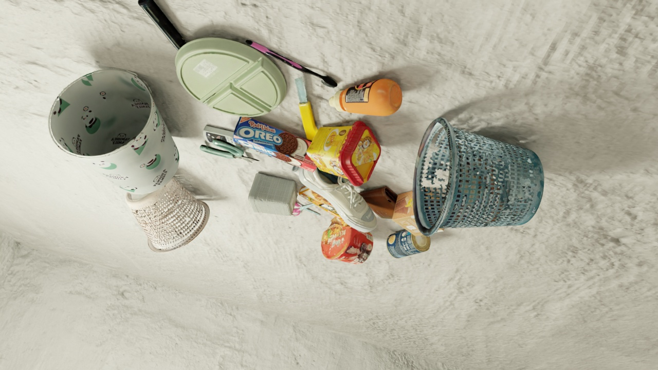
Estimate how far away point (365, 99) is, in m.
0.857
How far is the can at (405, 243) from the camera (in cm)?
135.8
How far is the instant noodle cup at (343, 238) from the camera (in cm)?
141.4
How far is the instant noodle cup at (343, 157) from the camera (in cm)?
102.1
